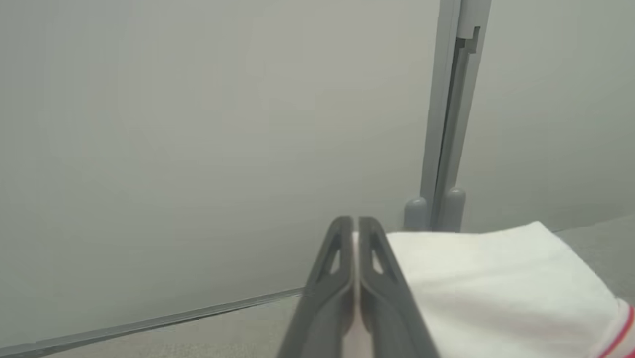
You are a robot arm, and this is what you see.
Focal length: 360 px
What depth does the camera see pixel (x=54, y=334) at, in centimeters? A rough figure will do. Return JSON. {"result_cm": 56}
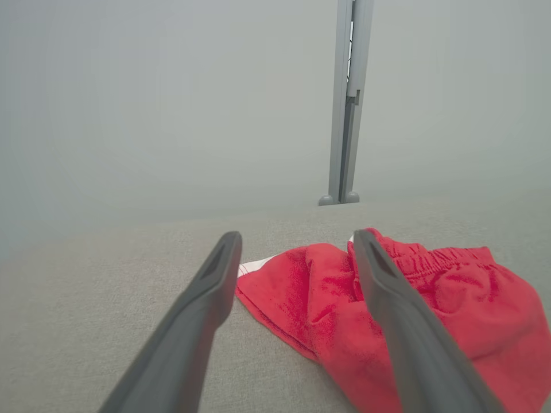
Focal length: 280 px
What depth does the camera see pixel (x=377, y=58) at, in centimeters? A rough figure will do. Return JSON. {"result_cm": 60}
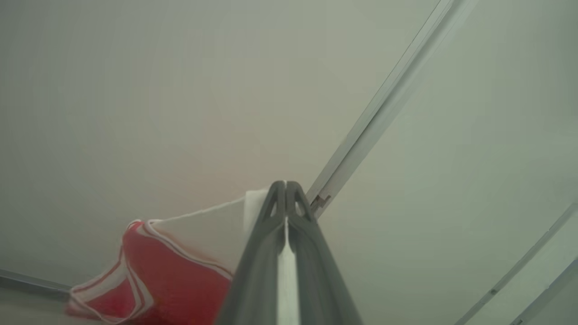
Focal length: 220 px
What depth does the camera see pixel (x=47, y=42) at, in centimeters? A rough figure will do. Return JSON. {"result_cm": 27}
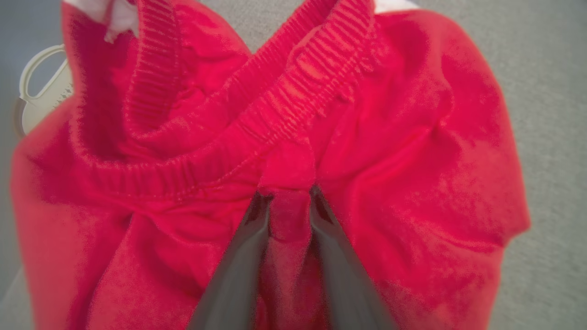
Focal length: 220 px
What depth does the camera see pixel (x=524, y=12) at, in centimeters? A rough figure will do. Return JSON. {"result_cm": 10}
